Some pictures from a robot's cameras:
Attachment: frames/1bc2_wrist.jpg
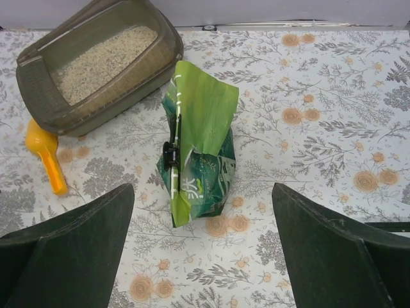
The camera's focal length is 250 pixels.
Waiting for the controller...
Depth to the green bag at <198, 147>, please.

36.9 centimeters

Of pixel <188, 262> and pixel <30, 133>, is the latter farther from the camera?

yes

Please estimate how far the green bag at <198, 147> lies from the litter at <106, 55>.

42.5 centimeters

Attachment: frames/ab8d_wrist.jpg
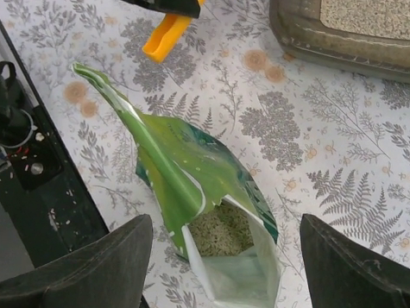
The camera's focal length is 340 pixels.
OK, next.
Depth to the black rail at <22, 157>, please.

56.4 centimeters

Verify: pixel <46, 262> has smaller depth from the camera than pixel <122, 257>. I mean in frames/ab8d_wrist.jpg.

no

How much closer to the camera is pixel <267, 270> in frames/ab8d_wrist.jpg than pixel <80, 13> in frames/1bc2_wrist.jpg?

28.1 centimeters

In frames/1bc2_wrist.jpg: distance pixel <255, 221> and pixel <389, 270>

41.1 centimeters

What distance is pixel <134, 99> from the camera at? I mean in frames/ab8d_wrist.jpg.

57.1 centimeters

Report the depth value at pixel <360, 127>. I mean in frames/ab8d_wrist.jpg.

50.6 centimeters

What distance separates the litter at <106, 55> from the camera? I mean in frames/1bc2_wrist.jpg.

62.5 centimeters

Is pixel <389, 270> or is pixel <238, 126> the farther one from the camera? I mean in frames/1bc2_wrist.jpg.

pixel <238, 126>

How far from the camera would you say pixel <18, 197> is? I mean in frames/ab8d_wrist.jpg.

55.2 centimeters

